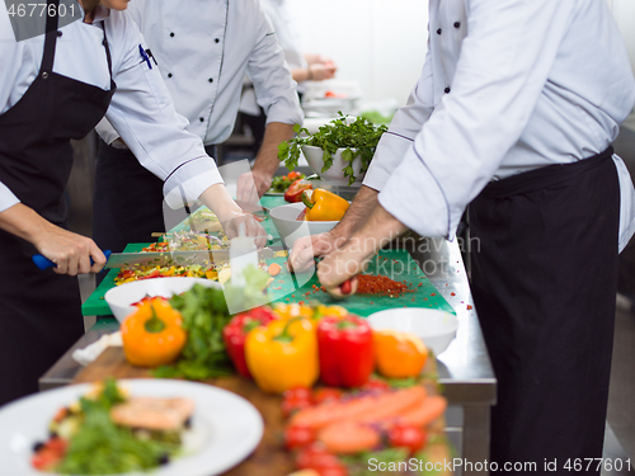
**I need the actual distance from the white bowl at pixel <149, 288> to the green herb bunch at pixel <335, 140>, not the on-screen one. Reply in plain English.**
The vector from the white bowl at pixel <149, 288> to the green herb bunch at pixel <335, 140> has a length of 0.6 m.

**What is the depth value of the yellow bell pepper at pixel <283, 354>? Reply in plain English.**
The camera sees the yellow bell pepper at pixel <283, 354> at a depth of 1.0 m.

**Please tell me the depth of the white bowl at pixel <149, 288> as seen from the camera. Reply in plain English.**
The estimated depth of the white bowl at pixel <149, 288> from the camera is 1.3 m.

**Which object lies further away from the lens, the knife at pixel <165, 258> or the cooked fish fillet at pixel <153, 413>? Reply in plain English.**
Of the knife at pixel <165, 258> and the cooked fish fillet at pixel <153, 413>, the one with the larger depth is the knife.

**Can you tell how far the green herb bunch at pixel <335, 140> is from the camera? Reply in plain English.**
The green herb bunch at pixel <335, 140> sits 1.8 m from the camera.

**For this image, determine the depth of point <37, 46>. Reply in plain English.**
Relative to the camera, point <37, 46> sits at a depth of 1.4 m.

